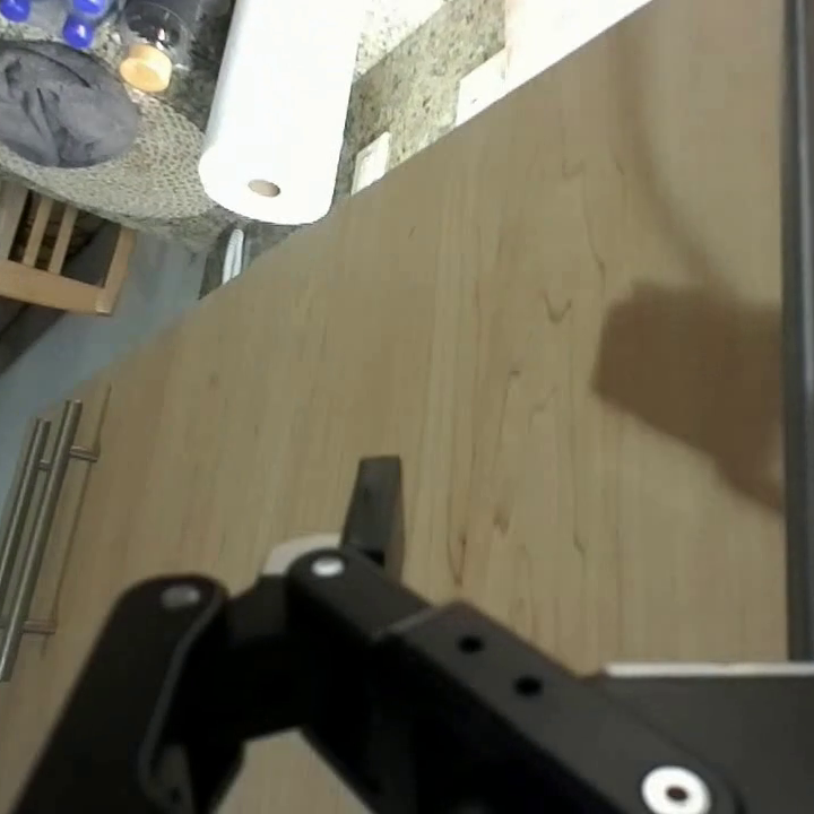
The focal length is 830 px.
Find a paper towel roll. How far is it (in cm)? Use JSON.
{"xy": [287, 66], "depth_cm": 98.2}
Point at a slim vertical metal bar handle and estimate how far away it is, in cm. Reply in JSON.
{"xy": [71, 405], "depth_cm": 69.5}
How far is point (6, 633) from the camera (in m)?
0.63
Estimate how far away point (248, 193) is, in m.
1.01
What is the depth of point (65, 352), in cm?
249.7
